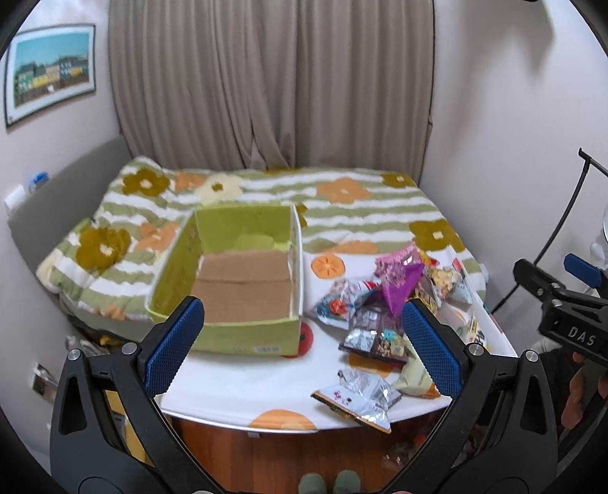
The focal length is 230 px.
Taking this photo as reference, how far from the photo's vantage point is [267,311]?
437 mm

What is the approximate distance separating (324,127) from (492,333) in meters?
1.38

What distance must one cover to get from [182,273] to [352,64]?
55.29 inches

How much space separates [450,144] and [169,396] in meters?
1.57

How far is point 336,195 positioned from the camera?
1187 mm

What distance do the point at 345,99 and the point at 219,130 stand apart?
83.5cm

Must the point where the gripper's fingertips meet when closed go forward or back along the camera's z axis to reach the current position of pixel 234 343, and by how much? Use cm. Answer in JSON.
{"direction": "forward", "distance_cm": 19.2}

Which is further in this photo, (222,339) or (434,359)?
(222,339)

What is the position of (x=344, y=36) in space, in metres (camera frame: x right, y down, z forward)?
(0.243, -1.166, 0.988)

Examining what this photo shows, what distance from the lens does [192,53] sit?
98.5 cm

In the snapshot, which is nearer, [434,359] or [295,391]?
[434,359]

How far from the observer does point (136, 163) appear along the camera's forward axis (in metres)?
1.14

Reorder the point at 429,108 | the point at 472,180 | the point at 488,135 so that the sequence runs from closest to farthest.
the point at 488,135 < the point at 472,180 < the point at 429,108

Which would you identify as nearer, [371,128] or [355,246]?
[355,246]

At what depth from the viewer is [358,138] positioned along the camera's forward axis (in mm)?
1454

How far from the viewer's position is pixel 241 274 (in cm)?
51.3

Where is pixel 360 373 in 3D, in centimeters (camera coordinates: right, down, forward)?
(8.2, 19.7, 28.2)

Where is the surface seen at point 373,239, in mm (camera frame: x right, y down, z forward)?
(284, 21, 911)

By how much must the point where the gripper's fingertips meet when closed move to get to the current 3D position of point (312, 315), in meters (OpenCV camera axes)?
(0.019, 0.120, 0.301)

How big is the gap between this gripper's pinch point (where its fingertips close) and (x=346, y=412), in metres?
0.23

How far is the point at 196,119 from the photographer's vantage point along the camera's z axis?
1.30 meters

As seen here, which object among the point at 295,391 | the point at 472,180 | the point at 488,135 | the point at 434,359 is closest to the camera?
the point at 434,359

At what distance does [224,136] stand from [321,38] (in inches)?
34.77

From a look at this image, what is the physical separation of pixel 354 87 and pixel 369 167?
22.54 inches

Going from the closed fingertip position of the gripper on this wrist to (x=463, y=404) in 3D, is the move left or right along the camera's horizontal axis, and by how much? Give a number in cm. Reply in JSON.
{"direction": "right", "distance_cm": 4.7}

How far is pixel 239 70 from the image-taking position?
3.582 ft

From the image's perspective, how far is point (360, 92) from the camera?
1.25m
